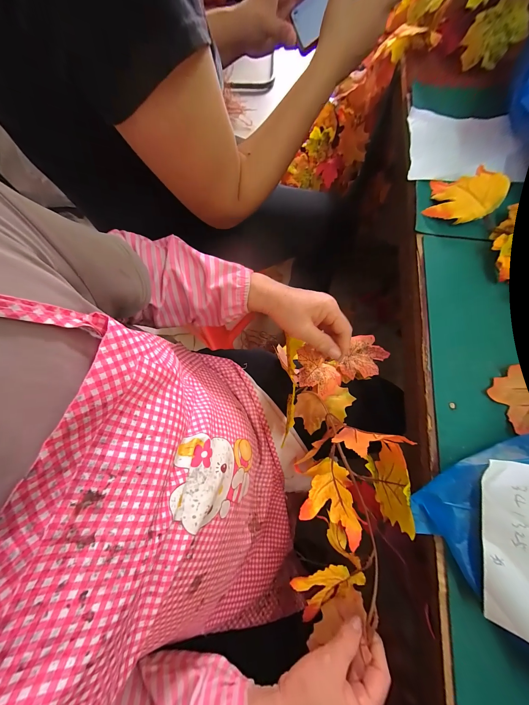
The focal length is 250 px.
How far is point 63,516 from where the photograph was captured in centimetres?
11.9

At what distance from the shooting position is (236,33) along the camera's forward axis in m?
0.40

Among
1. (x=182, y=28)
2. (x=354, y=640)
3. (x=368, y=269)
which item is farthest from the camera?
(x=368, y=269)

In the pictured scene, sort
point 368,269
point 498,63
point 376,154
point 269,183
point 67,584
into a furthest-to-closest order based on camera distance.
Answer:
1. point 368,269
2. point 376,154
3. point 498,63
4. point 269,183
5. point 67,584

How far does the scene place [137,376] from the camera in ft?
0.49

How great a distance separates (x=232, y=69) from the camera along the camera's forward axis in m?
1.53

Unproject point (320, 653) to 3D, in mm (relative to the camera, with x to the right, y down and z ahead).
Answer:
(56, 301, 246)

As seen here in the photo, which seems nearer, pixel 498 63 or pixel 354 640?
pixel 354 640

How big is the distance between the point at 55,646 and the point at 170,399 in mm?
122

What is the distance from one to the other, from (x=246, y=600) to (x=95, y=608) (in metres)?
0.29

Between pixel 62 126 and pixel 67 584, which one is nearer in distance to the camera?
pixel 67 584

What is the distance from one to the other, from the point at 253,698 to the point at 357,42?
2.423ft

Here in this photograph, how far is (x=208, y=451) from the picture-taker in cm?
22.6

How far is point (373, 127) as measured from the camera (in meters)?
0.62

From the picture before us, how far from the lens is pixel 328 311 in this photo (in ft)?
0.96

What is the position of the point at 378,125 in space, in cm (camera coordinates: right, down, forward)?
(28.3, -56.4, 61.2)

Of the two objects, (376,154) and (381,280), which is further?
(381,280)

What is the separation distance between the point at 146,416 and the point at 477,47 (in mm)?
795

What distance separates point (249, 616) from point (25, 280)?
1.550 feet

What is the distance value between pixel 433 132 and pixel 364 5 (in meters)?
0.20

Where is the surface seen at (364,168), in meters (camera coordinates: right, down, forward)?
(0.290, -0.536, 0.717)

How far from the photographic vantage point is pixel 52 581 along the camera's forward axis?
0.11 metres

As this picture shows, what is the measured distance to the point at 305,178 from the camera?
80.6cm
